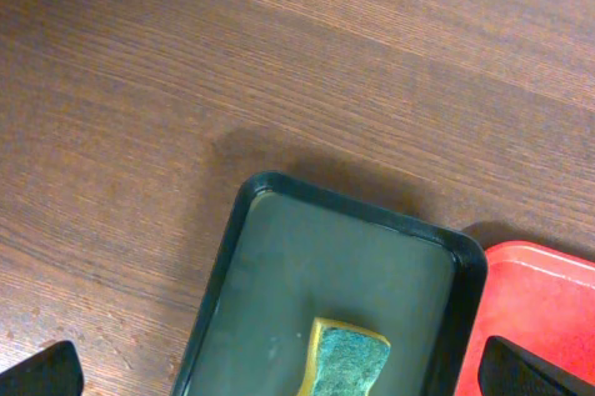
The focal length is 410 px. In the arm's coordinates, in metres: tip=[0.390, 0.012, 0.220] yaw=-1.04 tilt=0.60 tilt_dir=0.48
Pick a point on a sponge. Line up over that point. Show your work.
Sponge: pixel (348, 350)
Going straight down, the gripper lands at: (271, 302)
Gap right in the image ≈ 0.055 m
Gap up in the image ≈ -0.032 m
Image right, in the arm's axes = (cos(yaw), sin(yaw)) = (cos(-1.04), sin(-1.04)) = (0.506, -0.862)
Image up, in the arm's axes = (-sin(yaw), cos(yaw)) = (0.862, 0.506)
Move = gap right × image right + gap up × image up = 0.055 × (0.506, -0.862) + (-0.032) × (0.862, 0.506) = (0.000, -0.064) m
New position = tip + move = (0.390, 0.012) + (0.000, -0.064) = (0.390, -0.052) m
Distance to move = √(0.000² + (-0.064)²) = 0.064 m
Lined up already (within 0.02 m)? 0.064 ≥ 0.02, so no
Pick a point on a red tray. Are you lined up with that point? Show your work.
Red tray: pixel (586, 315)
Going straight down, the gripper lands at: (271, 302)
Gap right in the image ≈ 0.258 m
Gap up in the image ≈ -0.010 m
Image right, in the arm's axes = (cos(yaw), sin(yaw)) = (cos(-1.04), sin(-1.04)) = (0.506, -0.862)
Image up, in the arm's axes = (-sin(yaw), cos(yaw)) = (0.862, 0.506)
Move = gap right × image right + gap up × image up = 0.258 × (0.506, -0.862) + (-0.010) × (0.862, 0.506) = (0.122, -0.227) m
New position = tip + move = (0.390, 0.012) + (0.122, -0.227) = (0.512, -0.215) m
Distance to move = √(0.122² + (-0.227)²) = 0.258 m
Lined up (within 0.02 m)? 0.258 ≥ 0.02, so no
